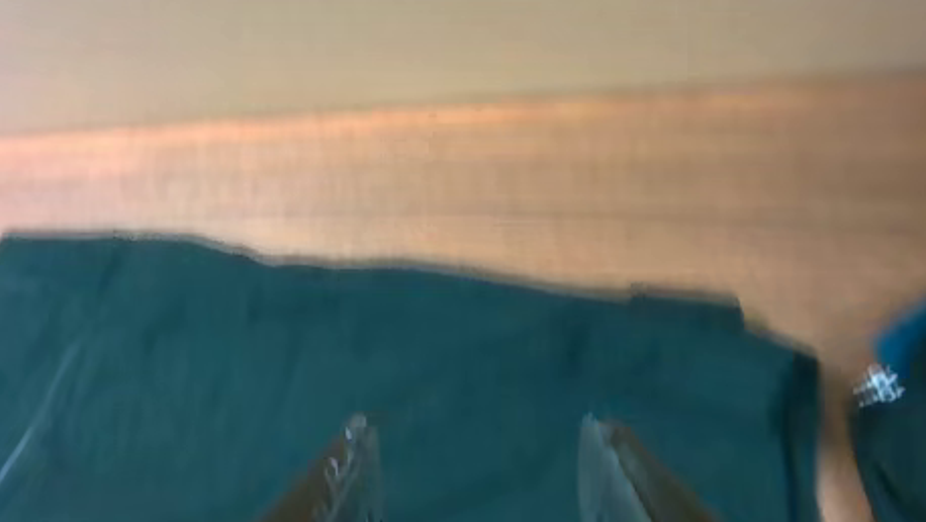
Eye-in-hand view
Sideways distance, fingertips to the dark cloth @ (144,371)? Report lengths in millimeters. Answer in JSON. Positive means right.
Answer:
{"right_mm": -205}
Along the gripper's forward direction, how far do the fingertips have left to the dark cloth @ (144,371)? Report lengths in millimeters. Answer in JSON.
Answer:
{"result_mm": 231}
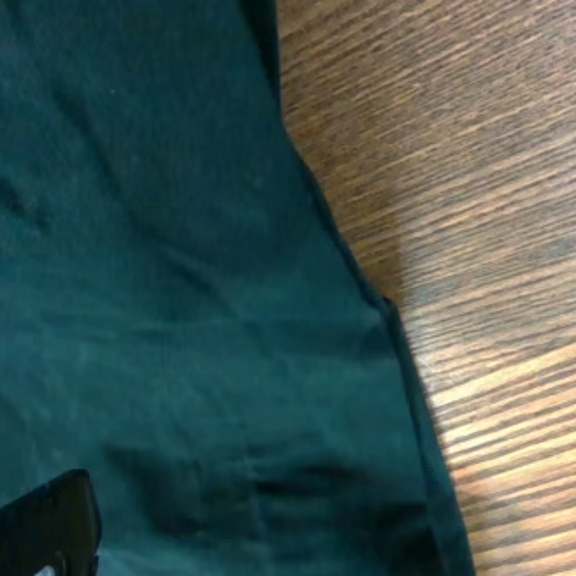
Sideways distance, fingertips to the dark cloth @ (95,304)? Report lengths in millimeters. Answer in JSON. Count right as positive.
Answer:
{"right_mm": -68}
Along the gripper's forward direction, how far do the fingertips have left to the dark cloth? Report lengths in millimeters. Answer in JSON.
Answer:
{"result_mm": 57}
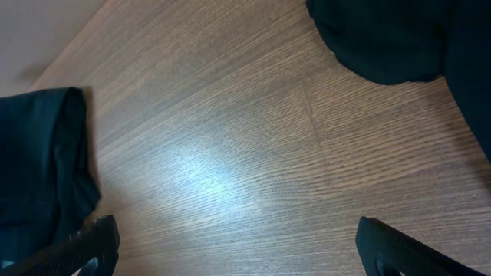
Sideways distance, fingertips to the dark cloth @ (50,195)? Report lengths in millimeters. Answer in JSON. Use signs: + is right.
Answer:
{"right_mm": -298}
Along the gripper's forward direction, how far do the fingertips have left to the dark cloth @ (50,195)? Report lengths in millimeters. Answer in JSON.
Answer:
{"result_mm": 233}
